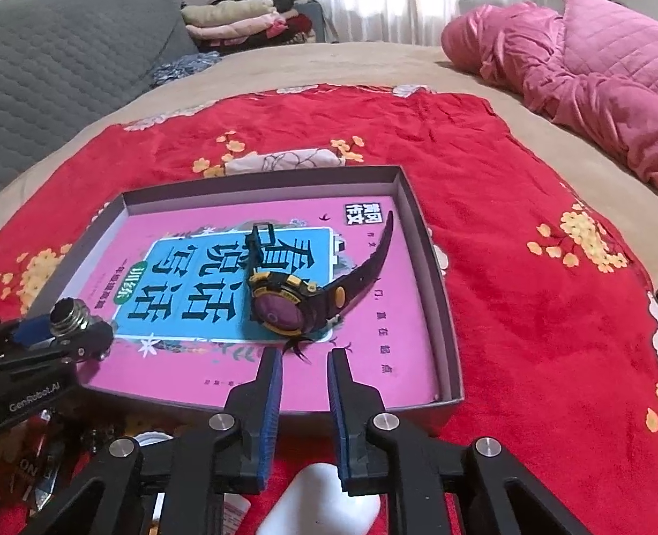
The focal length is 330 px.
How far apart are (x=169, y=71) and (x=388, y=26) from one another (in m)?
1.872

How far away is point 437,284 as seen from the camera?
0.609 feet

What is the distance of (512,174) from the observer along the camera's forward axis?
1.122 feet

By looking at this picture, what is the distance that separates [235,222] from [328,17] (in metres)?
2.649

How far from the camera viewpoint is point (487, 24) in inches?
25.93

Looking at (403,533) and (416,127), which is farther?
(416,127)

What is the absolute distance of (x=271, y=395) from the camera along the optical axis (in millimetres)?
89

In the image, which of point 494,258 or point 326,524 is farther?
point 494,258

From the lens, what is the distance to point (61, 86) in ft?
2.080

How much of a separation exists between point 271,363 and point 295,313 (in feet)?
0.246

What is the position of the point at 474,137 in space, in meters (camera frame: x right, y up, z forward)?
(0.205, 0.180, 0.406)

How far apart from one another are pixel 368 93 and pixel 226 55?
1.392 meters

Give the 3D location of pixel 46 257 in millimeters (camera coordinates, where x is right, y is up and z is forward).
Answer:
(-315, 13, 272)

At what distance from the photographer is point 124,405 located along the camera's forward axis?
146 mm

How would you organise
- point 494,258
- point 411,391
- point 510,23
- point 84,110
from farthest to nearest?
1. point 84,110
2. point 510,23
3. point 494,258
4. point 411,391

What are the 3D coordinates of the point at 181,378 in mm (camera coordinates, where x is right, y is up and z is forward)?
(-87, -66, 176)

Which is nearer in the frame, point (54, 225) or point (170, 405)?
point (170, 405)

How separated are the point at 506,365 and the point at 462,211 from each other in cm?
16.3

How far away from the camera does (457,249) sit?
245 millimetres

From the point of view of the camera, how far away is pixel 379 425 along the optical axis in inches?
2.94

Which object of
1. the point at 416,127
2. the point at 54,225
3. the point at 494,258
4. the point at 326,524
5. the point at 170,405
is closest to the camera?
the point at 326,524

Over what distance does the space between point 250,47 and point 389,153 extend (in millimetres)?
1607

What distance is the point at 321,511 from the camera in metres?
0.116
